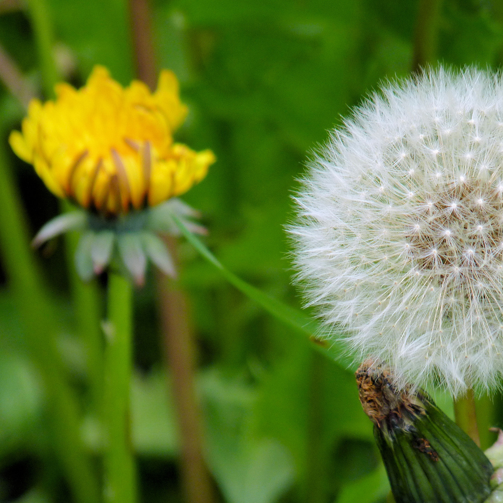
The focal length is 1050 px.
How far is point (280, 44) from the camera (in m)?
0.221
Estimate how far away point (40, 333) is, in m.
0.209
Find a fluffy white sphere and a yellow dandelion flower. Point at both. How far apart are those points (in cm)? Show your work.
Fluffy white sphere: at (460, 229), depth ≈ 14.0 cm
Yellow dandelion flower: at (111, 144), depth ≈ 15.8 cm
Difference in the image plane ≈ 5.2 cm
Depth difference = 15.8 − 14.0 = 1.8 cm
Distance = √(difference in the image plane² + depth difference²) = √(5.2² + 1.8²) = 5.5 cm
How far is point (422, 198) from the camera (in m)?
0.142
